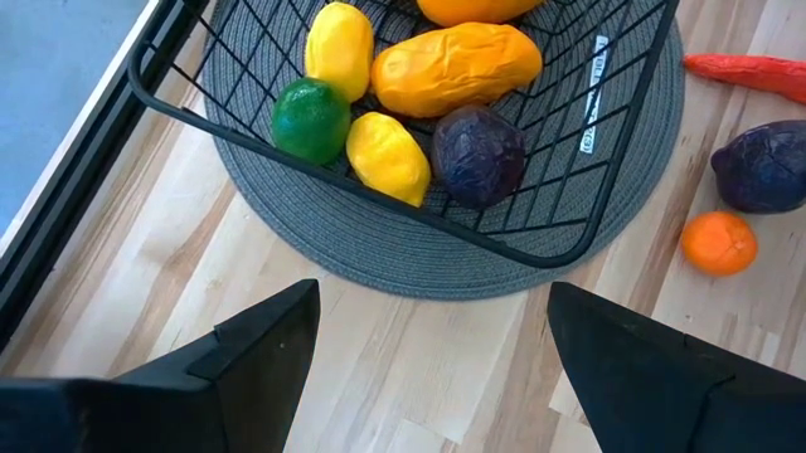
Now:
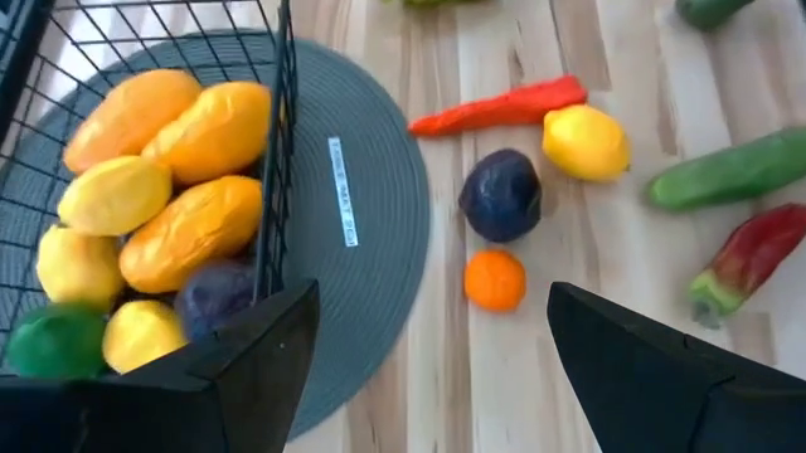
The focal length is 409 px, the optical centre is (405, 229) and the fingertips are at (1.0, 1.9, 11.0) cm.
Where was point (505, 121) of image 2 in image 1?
[786, 92]
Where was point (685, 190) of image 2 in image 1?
out of view
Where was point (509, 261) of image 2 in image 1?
[749, 232]
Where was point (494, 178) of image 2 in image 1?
[792, 144]
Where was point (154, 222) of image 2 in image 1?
[425, 38]
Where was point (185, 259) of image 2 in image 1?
[445, 92]
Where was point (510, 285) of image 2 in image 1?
[743, 256]
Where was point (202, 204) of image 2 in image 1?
[482, 43]
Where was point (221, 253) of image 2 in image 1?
[477, 100]
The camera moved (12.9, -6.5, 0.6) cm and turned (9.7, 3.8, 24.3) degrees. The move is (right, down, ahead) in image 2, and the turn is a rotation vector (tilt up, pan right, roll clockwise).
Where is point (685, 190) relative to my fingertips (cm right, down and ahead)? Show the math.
Same point in image 1: out of view, so can't triangulate
Depth by eye ≈ 29.2 cm
Right of the camera ≈ 20.2 cm
Down from the camera ≈ -2.8 cm
Offset = (right, down, depth) - fingertips = (20.2, -2.8, 29.2) - (1.0, 1.9, 11.0) = (19.2, -4.7, 18.2) cm
Between the fingers? no
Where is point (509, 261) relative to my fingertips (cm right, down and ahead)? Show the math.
Same point in image 1: (749, 232)
Lens distortion: small
Corrected for the turn = (749, 232) rotated by (-9.7, -3.8, -24.3) degrees = (689, 169)
Shift in x = 689 - 509 = 180 px
Pixels from centre = 689 - 405 = 284 px
Depth = (focal length · move right - pixels from centre · move ahead) / shift = (409 · 12.9 - 284 · 0.6) / 180 = (5276.1 - 170.4) / 180 = 5105.7 / 180 = 28.4 cm
Right of the camera = (x - centre x) · depth / focal length = (509 - 405) · 28.4 / 409 = 7.2 cm
Down from the camera = (y - centre y) · depth / focal length = (261 - 229) · 28.4 / 409 = 2.2 cm
Offset = (right, down, depth) - fingertips = (7.2, 2.2, 28.4) - (1.0, 1.9, 11.0) = (6.2, 0.3, 17.4) cm
Between the fingers? no
